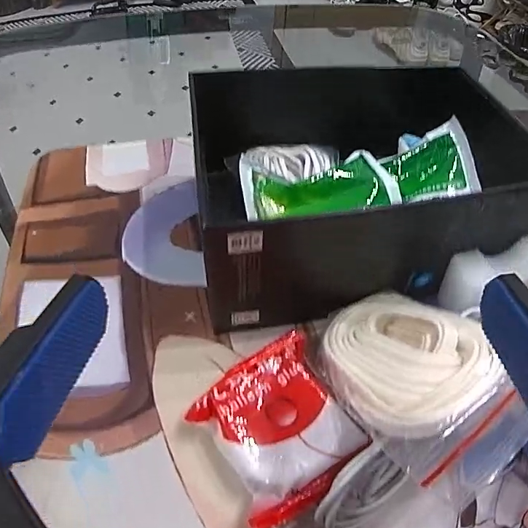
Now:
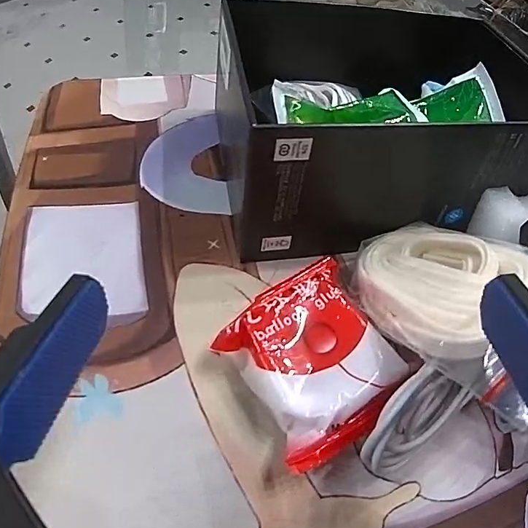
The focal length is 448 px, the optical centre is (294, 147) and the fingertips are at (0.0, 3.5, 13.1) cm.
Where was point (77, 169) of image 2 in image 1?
[64, 243]
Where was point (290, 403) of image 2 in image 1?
[253, 470]
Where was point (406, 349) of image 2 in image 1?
[360, 425]
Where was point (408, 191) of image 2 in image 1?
[374, 260]
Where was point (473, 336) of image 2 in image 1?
[421, 419]
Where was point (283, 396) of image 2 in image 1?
[247, 463]
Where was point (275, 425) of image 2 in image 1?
[243, 487]
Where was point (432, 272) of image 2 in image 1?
[390, 350]
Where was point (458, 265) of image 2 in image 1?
[417, 341]
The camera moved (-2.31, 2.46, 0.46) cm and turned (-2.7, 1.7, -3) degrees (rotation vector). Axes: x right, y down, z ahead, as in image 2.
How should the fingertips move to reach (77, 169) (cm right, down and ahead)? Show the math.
Match in image 1: (64, 243)
Lens distortion: too large to triangulate
Estimated depth ≈ 21.8 cm
Right of the camera ≈ -11.5 cm
Down from the camera ≈ 1.2 cm
Offset = (right, down, depth) - fingertips = (-11.5, 1.2, 21.8) - (0.0, 3.5, 13.1) = (-11.5, -2.3, 8.7) cm
If I closed now, would that point be between the fingertips? no
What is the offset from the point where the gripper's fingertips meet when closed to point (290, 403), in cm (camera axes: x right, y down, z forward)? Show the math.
Match in image 1: (253, 470)
Lens distortion: too large to triangulate
Estimated depth ≈ 12.6 cm
Right of the camera ≈ -0.1 cm
Down from the camera ≈ 8.2 cm
Offset = (right, down, depth) - fingertips = (-0.1, 8.2, 12.6) - (0.0, 3.5, 13.1) = (-0.1, 4.7, -0.5) cm
If I closed now, would that point be between the fingertips? no
